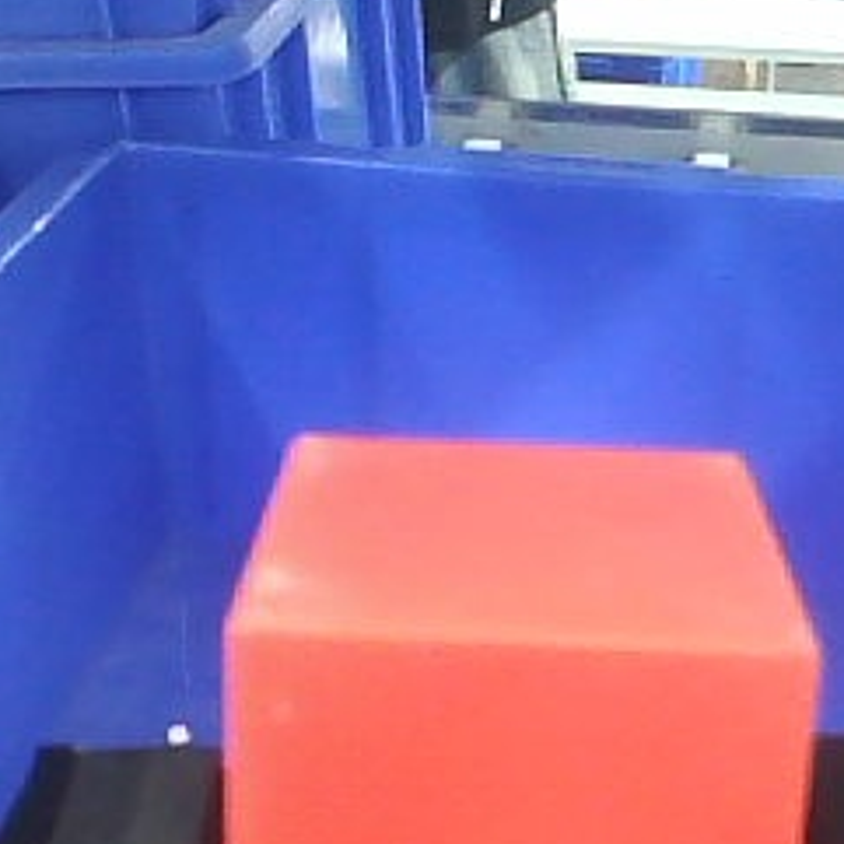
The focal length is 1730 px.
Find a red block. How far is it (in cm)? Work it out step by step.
Location: (527, 667)
Endpoints: (227, 772), (805, 791)
Size in the image = sqrt((805 - 227)**2 + (791 - 772)**2) = 578 px
Physical size ~ 3.5 cm
Distance from the camera = focal length * physical size / size in the image = 1730 * 3.5 / 578 = 10.5 cm
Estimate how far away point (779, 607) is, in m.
0.107
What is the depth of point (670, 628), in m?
0.103
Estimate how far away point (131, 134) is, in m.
0.641
